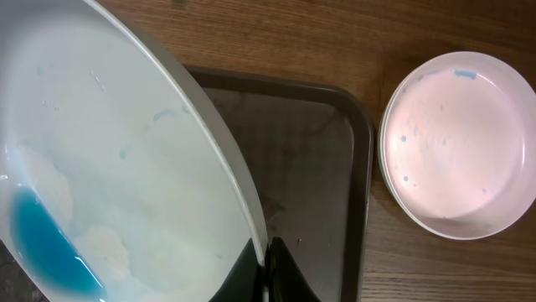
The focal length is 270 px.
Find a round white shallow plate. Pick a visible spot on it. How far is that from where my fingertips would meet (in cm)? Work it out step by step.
Where the fingertips would meet: at (265, 249), depth: about 9.5 cm
Round white shallow plate: at (458, 134), depth: about 28.6 cm
Forward = object depth - fingertip depth = 28.6 - 9.5 = 19.1 cm
Right of the fingertips: about 20.5 cm
Down from the fingertips: about -5.1 cm
Straight-line distance = sqrt(forward^2 + right^2 + down^2) = sqrt(19.1^2 + 20.5^2 + (-5.1)^2) = 28.5 cm
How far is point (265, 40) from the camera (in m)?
0.268
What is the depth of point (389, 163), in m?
0.271
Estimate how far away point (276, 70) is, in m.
0.268
